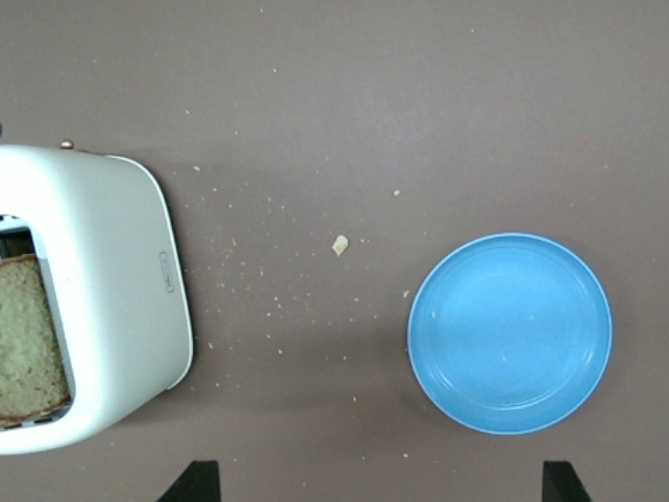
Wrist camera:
Input: What's the left-right and up-down distance between where the gripper is pointing and the toaster near (85, 210)? Use centimeters. Roughly is fine.
Output: left by 23 centimetres, up by 8 centimetres
Input: Check whether the slice near (13, 372) sits less than 20 centimetres away from the jaw tips. Yes or no?
Output: no
Input: how much further forward from the jaw tips to the blue plate near (511, 323)
Use centimeters. Roughly is fine.
Output: 38 centimetres
Input: Advance the TCP 30 centimetres along its approach direction: would it remain short of the toaster near (85, 210)? Yes or no?
Output: no
Input: For alignment with the blue plate near (511, 323), is a left correction of the hand required? Yes or no?
Output: no
